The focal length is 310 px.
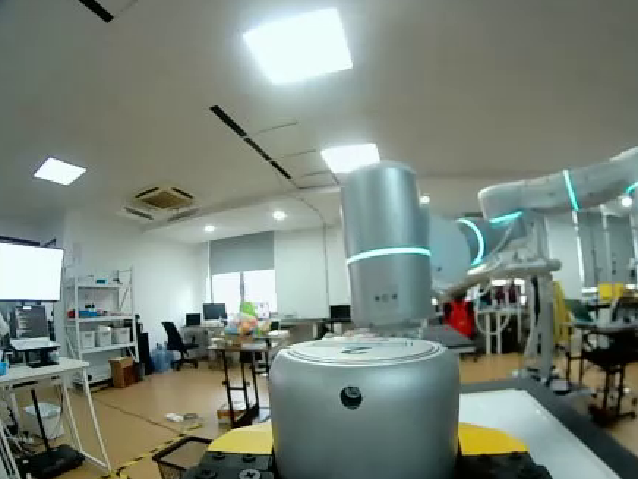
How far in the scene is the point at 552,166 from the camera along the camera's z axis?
10.425ft

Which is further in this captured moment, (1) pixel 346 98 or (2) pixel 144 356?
(2) pixel 144 356

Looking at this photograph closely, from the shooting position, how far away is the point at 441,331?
206.1 centimetres

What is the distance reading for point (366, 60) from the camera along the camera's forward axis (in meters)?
1.939

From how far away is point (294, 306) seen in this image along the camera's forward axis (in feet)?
16.700

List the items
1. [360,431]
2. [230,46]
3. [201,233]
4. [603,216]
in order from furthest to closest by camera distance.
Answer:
[201,233], [603,216], [230,46], [360,431]

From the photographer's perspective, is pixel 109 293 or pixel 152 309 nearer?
pixel 109 293

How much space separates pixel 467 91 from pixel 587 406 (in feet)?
8.687

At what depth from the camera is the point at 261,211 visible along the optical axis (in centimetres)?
485.8

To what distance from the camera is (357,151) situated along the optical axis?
332.9 cm

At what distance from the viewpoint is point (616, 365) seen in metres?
1.330

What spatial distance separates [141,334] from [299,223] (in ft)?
10.690

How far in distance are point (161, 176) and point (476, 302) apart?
4729 millimetres

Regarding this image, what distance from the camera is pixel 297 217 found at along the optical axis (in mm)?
5213

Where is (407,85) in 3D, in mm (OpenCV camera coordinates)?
(639, -1256, 2194)

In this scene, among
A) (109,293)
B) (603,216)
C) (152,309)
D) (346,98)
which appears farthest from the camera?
(152,309)

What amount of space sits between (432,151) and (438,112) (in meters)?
0.798

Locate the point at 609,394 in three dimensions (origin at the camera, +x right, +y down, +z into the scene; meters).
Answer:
(2.257, 1.136, 1.385)

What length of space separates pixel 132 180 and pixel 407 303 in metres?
3.955

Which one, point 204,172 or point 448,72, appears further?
point 204,172

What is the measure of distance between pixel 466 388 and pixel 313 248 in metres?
4.578

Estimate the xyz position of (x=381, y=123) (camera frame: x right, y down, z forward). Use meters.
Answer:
(0.547, -1.120, 2.782)

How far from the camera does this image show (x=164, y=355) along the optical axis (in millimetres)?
4482
